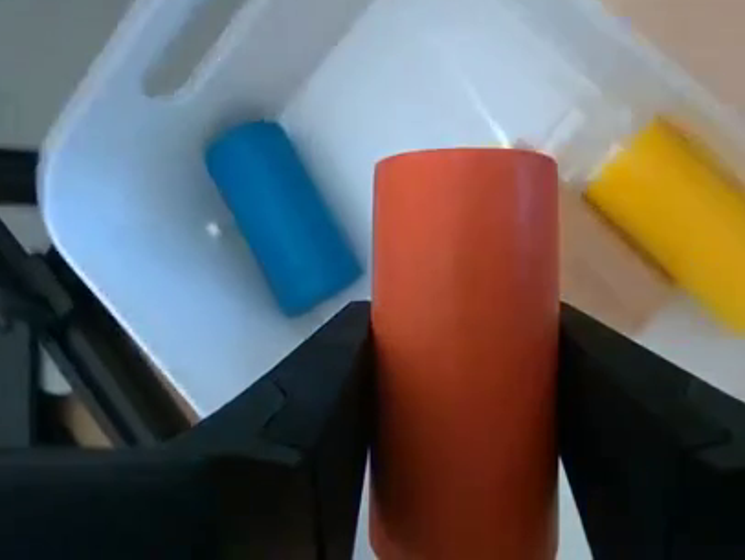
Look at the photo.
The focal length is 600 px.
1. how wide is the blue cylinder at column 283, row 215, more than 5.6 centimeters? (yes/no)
No.
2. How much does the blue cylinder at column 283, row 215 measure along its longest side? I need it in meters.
0.066
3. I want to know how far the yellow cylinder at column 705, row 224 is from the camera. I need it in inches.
6.3
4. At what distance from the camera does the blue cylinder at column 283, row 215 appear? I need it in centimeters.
19.7
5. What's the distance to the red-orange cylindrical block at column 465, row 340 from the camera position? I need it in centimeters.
8.0
